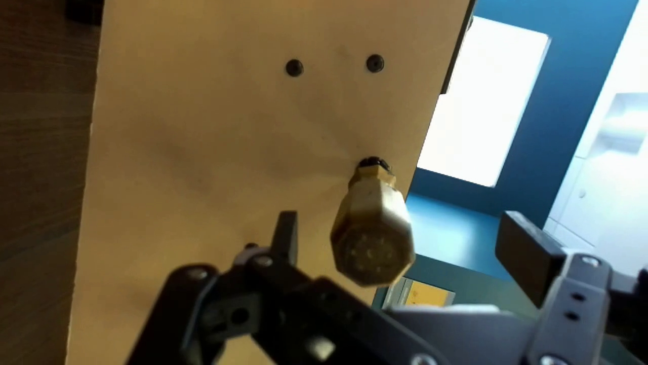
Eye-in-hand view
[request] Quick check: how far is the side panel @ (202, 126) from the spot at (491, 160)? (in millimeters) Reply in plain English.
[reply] 3483 mm or so.
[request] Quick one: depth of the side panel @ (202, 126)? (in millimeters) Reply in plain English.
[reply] It's roughly 327 mm from the lens.
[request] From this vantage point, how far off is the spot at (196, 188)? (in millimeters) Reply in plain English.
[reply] Maybe 340 mm.
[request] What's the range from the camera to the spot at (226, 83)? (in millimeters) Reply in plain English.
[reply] That's 315 mm.
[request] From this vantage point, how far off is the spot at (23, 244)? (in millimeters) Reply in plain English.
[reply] About 1014 mm.
